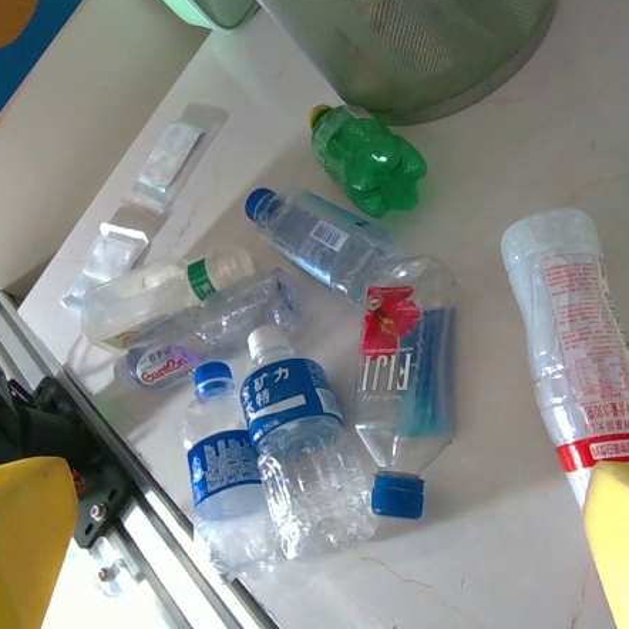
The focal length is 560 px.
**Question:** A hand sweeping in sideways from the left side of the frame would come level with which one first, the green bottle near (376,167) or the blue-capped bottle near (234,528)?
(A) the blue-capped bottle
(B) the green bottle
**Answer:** (A) the blue-capped bottle

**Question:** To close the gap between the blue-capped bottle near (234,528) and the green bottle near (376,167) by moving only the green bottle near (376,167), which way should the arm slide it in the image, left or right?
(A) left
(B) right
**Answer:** (A) left

